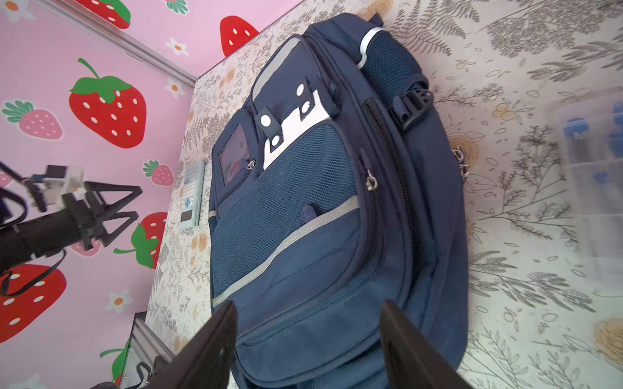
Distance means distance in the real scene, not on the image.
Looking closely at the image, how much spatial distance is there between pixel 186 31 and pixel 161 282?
641 mm

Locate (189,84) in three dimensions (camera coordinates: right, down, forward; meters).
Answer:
(-0.415, -0.345, 0.762)

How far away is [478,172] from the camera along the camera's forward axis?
20.4 centimetres

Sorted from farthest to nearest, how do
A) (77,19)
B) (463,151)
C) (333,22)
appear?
(77,19) > (333,22) > (463,151)

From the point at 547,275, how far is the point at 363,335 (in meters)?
0.149

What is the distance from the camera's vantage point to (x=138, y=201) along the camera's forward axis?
2.156 feet

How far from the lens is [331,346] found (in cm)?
15.7

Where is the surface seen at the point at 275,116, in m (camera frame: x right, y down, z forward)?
(-0.045, -0.095, 0.303)

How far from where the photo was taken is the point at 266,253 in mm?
224

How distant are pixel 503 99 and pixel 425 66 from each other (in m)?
0.089

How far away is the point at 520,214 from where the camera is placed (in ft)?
0.594

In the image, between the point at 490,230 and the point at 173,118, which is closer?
the point at 490,230

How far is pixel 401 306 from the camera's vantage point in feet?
0.461

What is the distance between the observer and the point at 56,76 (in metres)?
0.536

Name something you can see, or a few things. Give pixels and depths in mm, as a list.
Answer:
- student bag (304, 256): 166 mm

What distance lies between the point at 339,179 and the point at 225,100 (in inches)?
20.05

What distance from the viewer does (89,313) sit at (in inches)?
22.56

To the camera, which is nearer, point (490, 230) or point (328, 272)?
point (328, 272)
